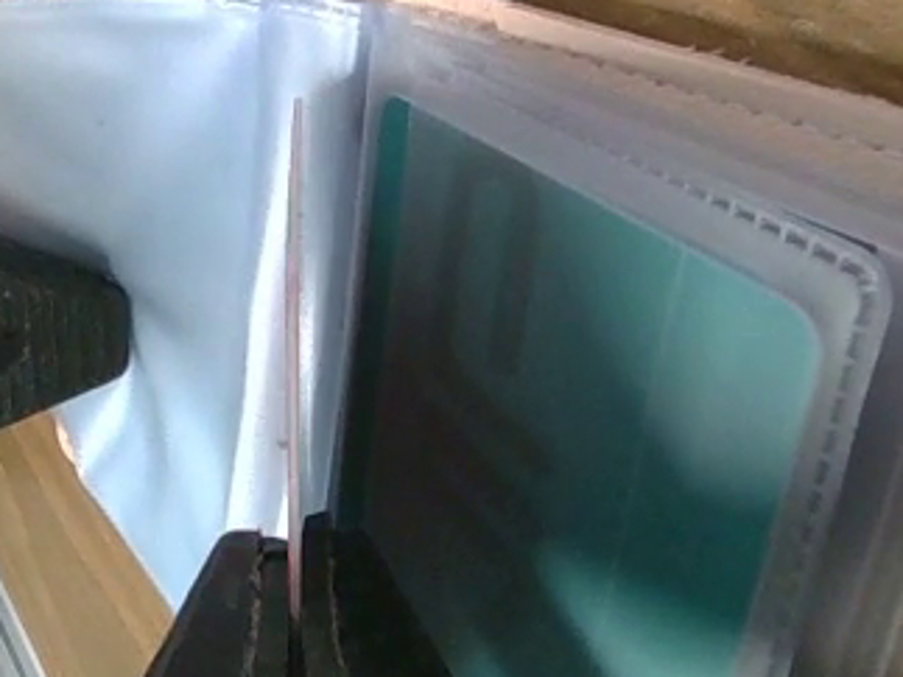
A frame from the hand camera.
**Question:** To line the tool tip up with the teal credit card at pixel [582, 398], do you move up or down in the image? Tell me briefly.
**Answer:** Needs to go up.

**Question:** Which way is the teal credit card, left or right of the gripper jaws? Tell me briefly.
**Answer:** Looks like right.

